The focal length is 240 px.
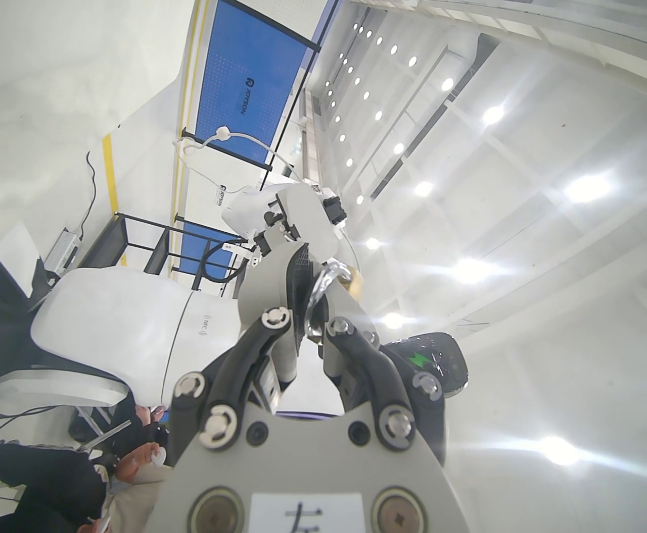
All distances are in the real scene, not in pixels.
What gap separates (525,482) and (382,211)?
8.712 meters

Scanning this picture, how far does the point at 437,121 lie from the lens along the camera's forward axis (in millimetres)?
8208

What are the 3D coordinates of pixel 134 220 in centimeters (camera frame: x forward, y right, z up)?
(229.1, -175.1, 46.2)

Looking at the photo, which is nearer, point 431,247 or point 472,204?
point 472,204

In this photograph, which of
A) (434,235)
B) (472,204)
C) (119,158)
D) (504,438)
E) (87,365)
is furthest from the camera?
(434,235)

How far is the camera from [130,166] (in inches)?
76.69

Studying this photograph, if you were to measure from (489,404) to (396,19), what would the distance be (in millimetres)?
14396

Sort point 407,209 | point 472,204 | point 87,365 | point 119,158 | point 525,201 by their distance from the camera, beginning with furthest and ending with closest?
point 407,209 → point 472,204 → point 525,201 → point 119,158 → point 87,365

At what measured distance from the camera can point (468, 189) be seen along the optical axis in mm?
7144

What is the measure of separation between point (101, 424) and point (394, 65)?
1313.2 cm

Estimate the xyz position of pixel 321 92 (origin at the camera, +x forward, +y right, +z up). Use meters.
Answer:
(12.179, 0.392, 9.047)

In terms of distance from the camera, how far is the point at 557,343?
182.09 inches

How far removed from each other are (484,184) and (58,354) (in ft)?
28.534

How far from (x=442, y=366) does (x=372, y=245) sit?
9.301 m

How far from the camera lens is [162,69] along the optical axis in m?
0.403

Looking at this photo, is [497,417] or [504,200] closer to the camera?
[497,417]

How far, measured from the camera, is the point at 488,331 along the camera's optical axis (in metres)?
6.052

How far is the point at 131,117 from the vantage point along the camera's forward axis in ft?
5.643

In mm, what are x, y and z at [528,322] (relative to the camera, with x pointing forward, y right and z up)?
(5213, 4845, -1249)

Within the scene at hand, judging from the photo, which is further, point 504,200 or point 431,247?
point 431,247

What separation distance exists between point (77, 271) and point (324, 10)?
2.996 meters

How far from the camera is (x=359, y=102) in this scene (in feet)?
34.883

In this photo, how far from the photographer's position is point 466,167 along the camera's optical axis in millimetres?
7239
